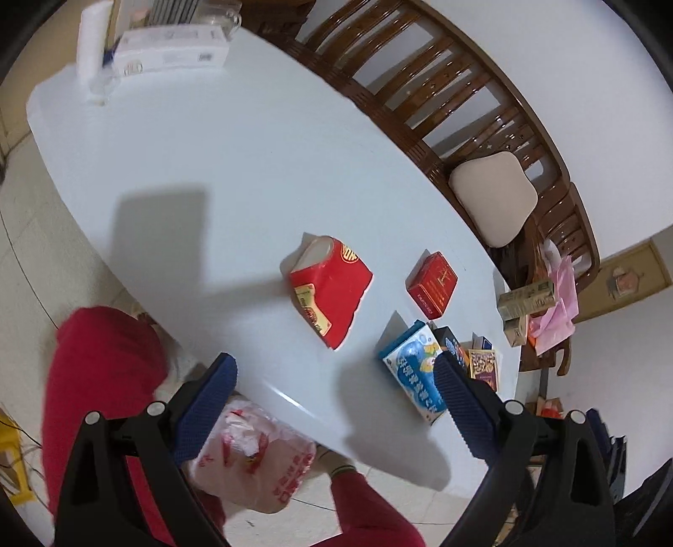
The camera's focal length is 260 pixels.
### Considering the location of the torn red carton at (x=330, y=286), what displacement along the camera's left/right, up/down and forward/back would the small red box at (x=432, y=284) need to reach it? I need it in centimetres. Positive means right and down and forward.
(-13.2, 0.1, -8.5)

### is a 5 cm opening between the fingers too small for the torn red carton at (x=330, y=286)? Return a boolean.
True

